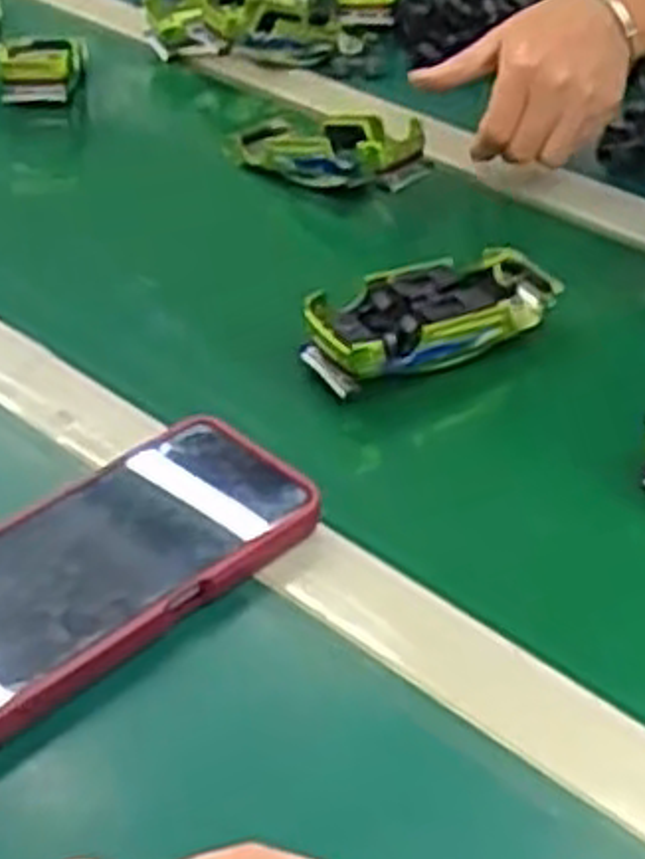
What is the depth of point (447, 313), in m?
0.619
